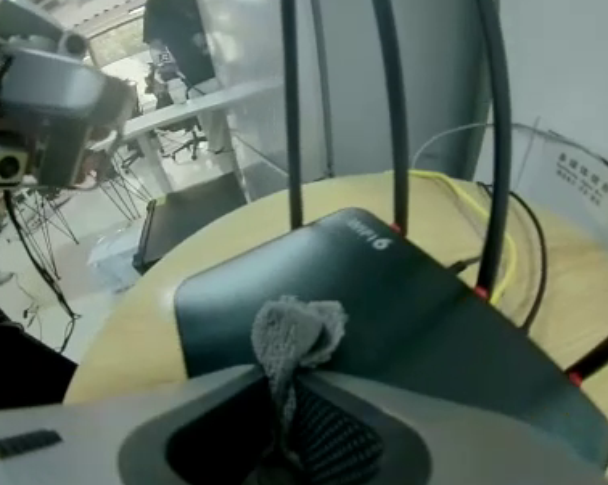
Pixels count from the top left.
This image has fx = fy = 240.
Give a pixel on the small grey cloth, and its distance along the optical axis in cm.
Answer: (296, 334), 10.1 cm
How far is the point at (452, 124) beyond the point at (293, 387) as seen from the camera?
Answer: approx. 43.8 cm
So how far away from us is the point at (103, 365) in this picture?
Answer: approx. 16.3 cm
